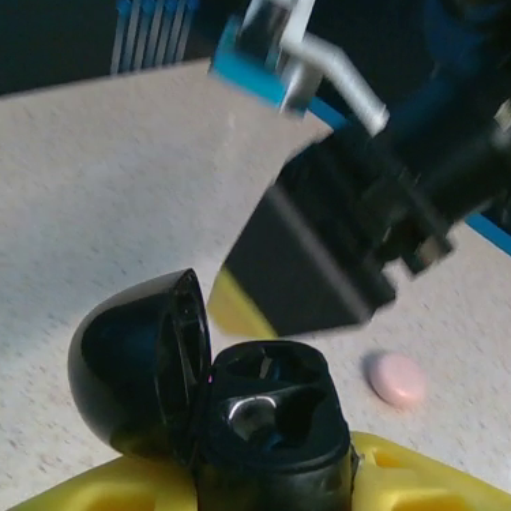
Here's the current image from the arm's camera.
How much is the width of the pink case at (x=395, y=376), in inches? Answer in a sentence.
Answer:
A grasp on the pink case at (x=395, y=376) requires a jaw opening of about 1.9 inches.
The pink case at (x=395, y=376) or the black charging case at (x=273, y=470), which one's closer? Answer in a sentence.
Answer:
The black charging case at (x=273, y=470) and the pink case at (x=395, y=376) differ in depth, and the closer of them is the black charging case.
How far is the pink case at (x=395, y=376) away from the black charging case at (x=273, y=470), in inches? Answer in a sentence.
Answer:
Measured in 3D, the distance from the pink case at (x=395, y=376) to the black charging case at (x=273, y=470) is 15.1 inches.
